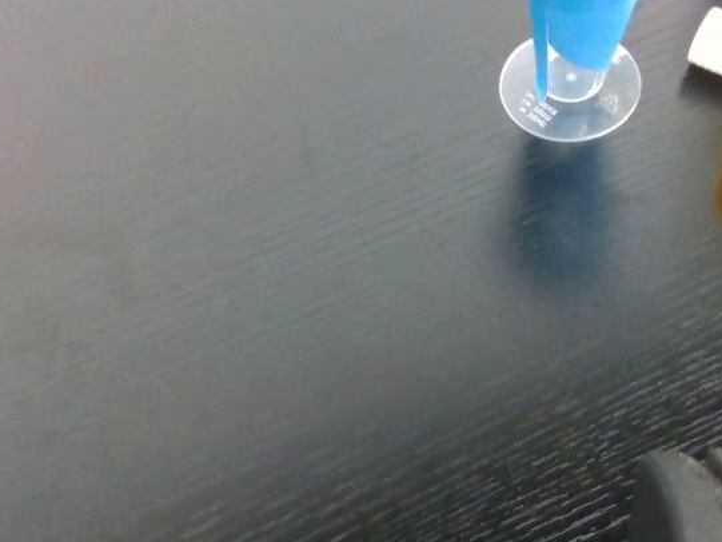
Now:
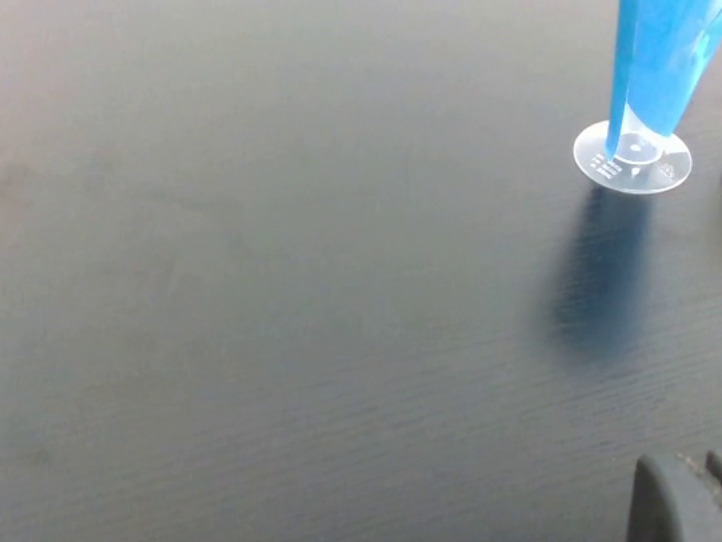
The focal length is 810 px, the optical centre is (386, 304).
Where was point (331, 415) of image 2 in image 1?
[250, 510]
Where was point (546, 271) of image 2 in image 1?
[476, 273]
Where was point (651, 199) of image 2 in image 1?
[594, 146]
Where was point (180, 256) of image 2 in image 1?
[63, 318]
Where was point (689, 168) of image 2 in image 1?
[638, 94]
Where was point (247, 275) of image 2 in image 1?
[140, 333]
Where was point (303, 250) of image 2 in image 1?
[199, 287]
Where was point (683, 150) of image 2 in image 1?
[630, 66]
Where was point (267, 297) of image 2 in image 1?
[165, 359]
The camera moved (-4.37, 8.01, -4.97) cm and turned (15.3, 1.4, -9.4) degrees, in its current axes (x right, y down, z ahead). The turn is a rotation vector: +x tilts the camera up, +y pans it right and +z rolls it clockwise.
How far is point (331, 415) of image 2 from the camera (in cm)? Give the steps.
Match in image 1: (250, 510)
Lens distortion: small
Corrected for the turn = (250, 510) rotated by (-15.3, -1.4, 9.4) degrees = (159, 733)
Parallax in y = 733 - 415 = 318 px
Pixels from centre = 733 - 304 = 429 px
Depth = (focal length * move down - pixels from centre * move ahead) / parallax = (810 * 8.01 - 429 * (-4.97)) / 318 = (6488.1 - (-2132.13)) / 318 = 8620.23 / 318 = 27.1 cm
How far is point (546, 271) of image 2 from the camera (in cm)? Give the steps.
Match in image 1: (476, 273)
Lens distortion: small
Corrected for the turn = (476, 273) rotated by (-15.3, -1.4, 9.4) degrees = (444, 506)
Parallax in y = 506 - 271 = 235 px
Pixels from centre = 506 - 304 = 202 px
Depth = (focal length * move down - pixels from centre * move ahead) / parallax = (810 * 8.01 - 202 * (-4.97)) / 235 = (6488.1 - (-1003.94)) / 235 = 7492.04 / 235 = 31.9 cm
